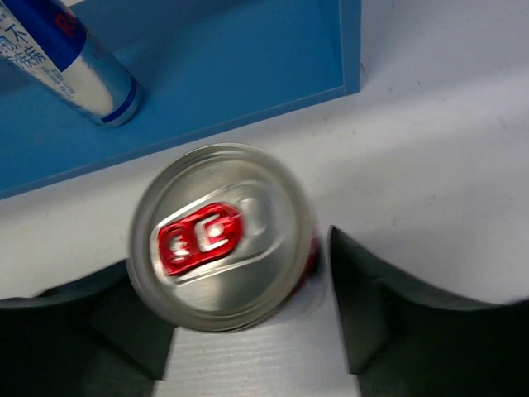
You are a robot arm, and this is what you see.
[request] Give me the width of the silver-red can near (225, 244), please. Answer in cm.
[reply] 5.3 cm.
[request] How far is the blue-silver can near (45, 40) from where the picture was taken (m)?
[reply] 0.193 m.
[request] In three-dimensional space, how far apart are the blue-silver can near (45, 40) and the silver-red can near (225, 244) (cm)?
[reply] 19.5 cm.
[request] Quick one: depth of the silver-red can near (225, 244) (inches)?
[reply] 3.4 in.
